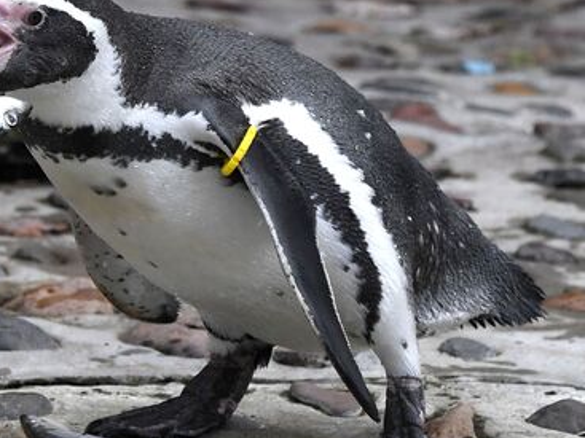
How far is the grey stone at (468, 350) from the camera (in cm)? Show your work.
Edge pixels: (442, 342), (496, 355)
Physical span ≈ 13.2 cm
Span in pixels = √((496 - 442)² + (355 - 342)²) = 56 px
Focal length ≈ 3790 px
Depth = focal length × physical span / span in pixels = 3790 × 13.2 / 56 = 893.4 cm
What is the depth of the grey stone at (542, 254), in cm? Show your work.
Edge pixels: (513, 252), (580, 261)
Physical span ≈ 18.5 cm
Span in pixels = √((580 - 513)² + (261 - 252)²) = 68 px
Depth = focal length × physical span / span in pixels = 3790 × 18.5 / 68 = 1031.1 cm
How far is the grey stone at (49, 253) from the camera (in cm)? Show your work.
Edge pixels: (13, 251), (78, 255)
Physical span ≈ 18.0 cm
Span in pixels = √((78 - 13)² + (255 - 251)²) = 65 px
Depth = focal length × physical span / span in pixels = 3790 × 18.0 / 65 = 1049.5 cm
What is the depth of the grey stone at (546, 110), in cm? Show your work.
Edge pixels: (525, 105), (574, 116)
Physical span ≈ 18.5 cm
Span in pixels = √((574 - 525)² + (116 - 105)²) = 50 px
Depth = focal length × physical span / span in pixels = 3790 × 18.5 / 50 = 1402.3 cm
